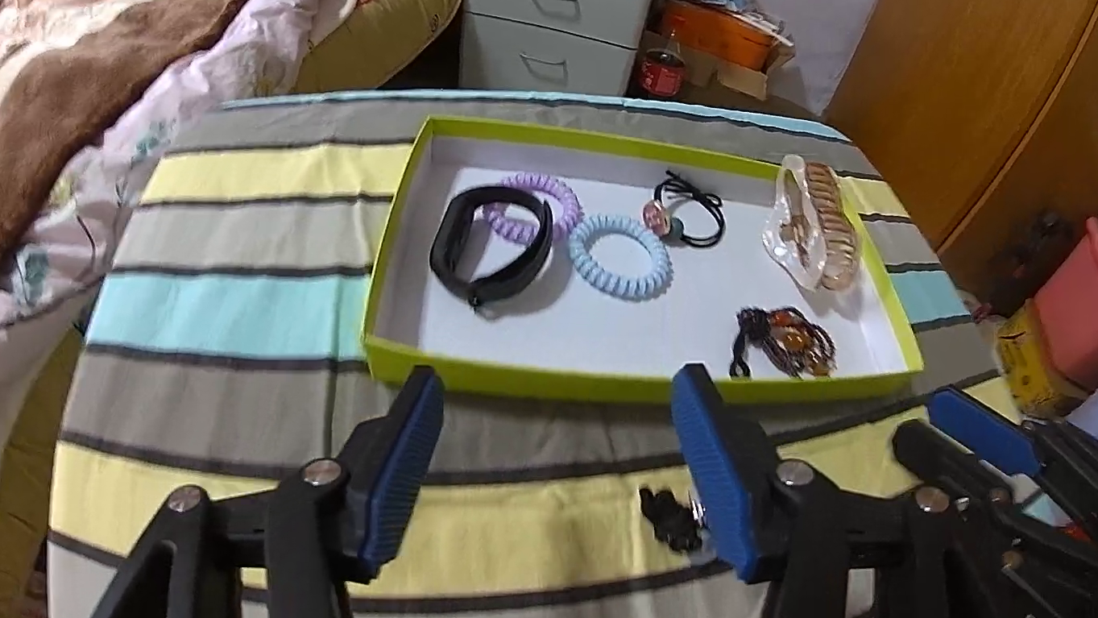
[INFO] width of the black wristband seen at (x=515, y=275) in scene: 5.3 centimetres
[INFO] camera-to-black wristband seen at (x=515, y=275) distance: 21.8 centimetres
